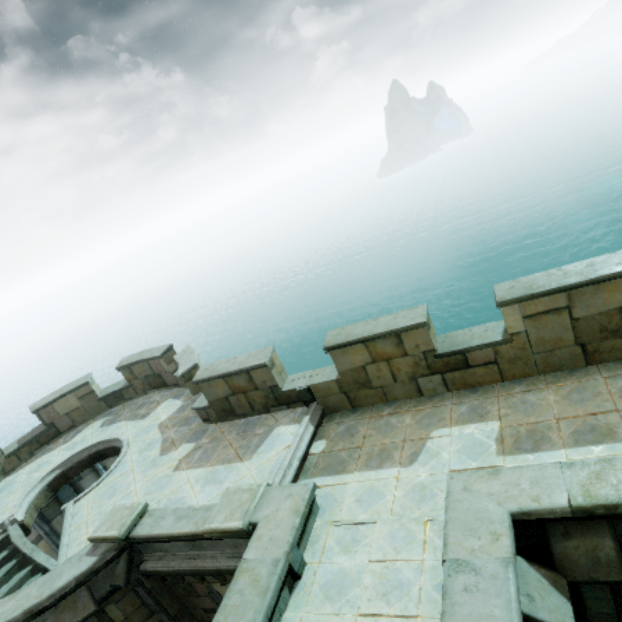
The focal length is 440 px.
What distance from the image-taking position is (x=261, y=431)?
35.2 ft

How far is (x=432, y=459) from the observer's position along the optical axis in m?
7.93

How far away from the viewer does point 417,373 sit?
9602 millimetres

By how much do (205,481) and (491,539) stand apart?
6.46 m

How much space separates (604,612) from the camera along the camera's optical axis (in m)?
5.77

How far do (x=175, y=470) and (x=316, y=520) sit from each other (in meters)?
4.60

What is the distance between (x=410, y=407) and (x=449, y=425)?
1199mm

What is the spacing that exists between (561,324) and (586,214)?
76187mm

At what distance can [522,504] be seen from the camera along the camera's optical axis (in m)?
5.63

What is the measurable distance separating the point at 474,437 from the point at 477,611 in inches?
143

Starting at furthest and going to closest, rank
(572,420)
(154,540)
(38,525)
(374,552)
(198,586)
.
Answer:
(38,525) → (198,586) → (154,540) → (572,420) → (374,552)

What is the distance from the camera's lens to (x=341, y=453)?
919 cm

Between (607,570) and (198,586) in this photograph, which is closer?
(607,570)

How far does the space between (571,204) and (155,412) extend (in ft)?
282

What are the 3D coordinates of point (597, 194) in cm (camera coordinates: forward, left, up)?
(7761, -4981, 1983)

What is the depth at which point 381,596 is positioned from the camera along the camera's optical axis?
590 cm

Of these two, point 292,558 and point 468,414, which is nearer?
point 292,558

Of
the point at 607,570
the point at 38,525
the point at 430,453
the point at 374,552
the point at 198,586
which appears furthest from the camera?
the point at 38,525

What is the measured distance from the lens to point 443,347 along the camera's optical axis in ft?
30.5

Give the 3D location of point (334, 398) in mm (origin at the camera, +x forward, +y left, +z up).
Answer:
(10575, -572, -2149)

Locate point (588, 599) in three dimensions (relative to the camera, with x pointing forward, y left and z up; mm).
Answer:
(5744, -3770, -3938)

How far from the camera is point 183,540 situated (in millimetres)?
8421

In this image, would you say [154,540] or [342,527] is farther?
[154,540]
